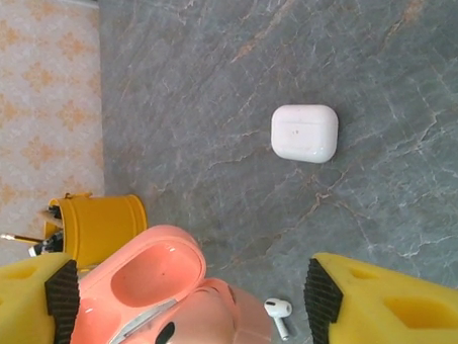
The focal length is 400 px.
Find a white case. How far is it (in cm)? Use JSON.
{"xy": [304, 133], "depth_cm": 30.4}
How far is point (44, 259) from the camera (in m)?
0.084
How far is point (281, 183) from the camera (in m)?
0.347
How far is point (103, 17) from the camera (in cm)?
72.6
